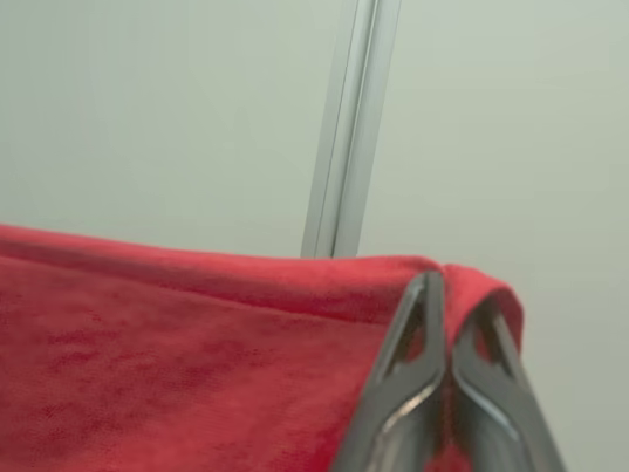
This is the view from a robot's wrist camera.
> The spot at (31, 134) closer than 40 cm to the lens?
No
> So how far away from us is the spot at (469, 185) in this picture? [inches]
26.0 in
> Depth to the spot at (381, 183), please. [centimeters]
70.4 cm
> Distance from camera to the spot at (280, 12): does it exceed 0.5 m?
Yes
